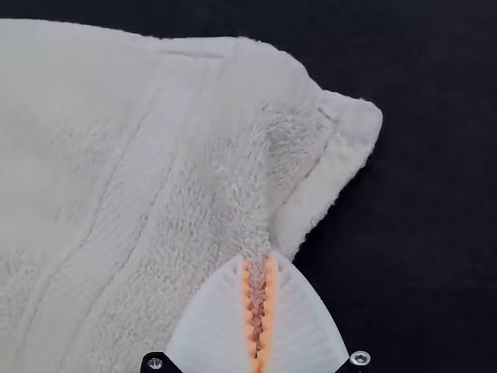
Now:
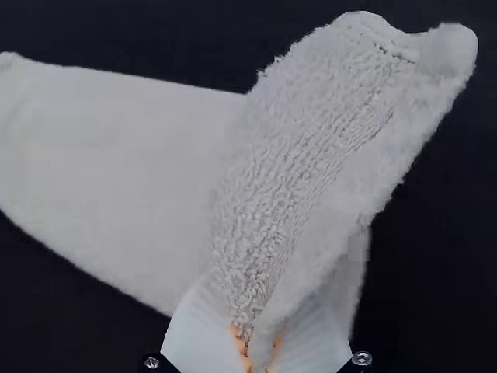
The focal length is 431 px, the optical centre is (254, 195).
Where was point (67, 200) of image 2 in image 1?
out of view
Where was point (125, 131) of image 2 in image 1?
out of view
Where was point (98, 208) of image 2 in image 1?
out of view
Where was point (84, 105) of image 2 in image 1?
out of view
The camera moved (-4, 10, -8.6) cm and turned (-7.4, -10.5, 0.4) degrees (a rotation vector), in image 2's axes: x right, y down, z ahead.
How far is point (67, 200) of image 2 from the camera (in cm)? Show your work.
In image 1: out of view, so can't triangulate
Depth by eye ≈ 21.7 cm
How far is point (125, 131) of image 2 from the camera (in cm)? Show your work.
In image 1: out of view, so can't triangulate
Depth by eye ≈ 22.4 cm
